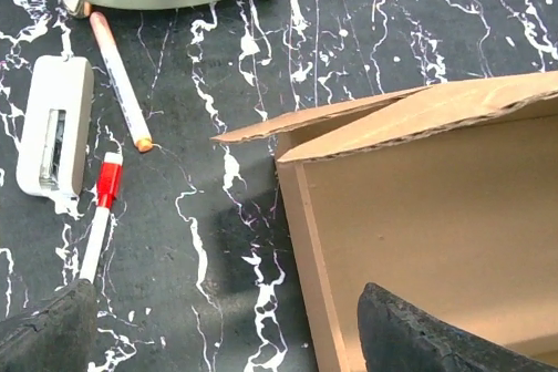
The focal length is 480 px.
Tell me whether the box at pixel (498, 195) sits left of the fingers. No
how far in front of the tool tip is the box, along the approach
Reply in plain English. 17.3 cm or so.
